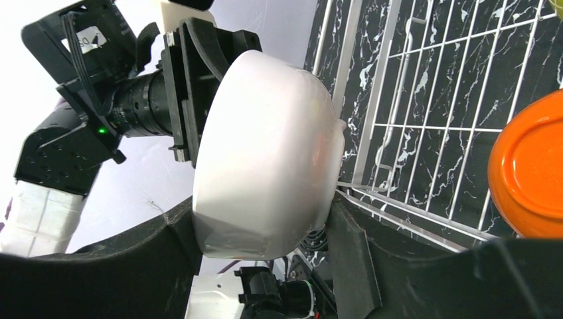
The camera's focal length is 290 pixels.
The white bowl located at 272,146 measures 0.058 m across.
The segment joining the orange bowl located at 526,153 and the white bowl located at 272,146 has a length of 0.152 m.
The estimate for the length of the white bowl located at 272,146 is 0.082 m.
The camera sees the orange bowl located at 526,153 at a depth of 0.160 m.
